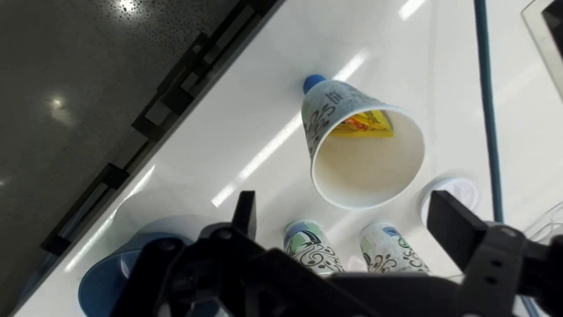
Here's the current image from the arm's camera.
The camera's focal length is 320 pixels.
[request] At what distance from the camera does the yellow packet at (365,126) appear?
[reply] 11.2 inches
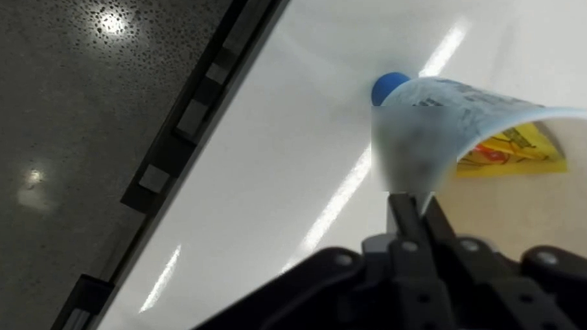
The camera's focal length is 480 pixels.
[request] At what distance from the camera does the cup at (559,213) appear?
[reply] 7.6 inches
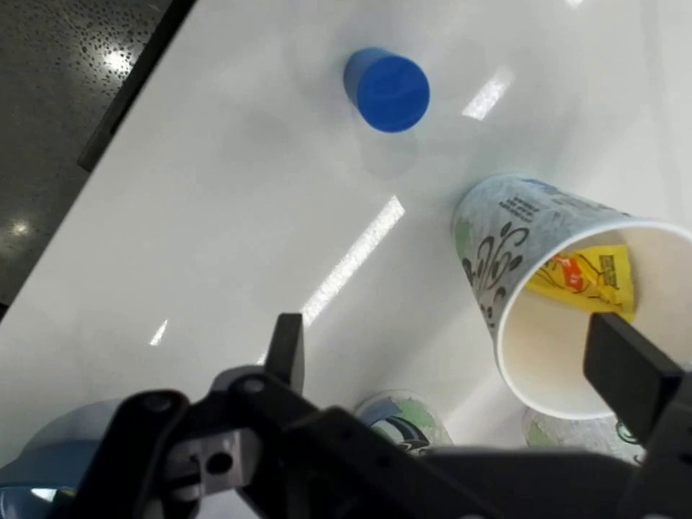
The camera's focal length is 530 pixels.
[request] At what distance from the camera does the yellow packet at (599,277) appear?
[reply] 10.1 inches
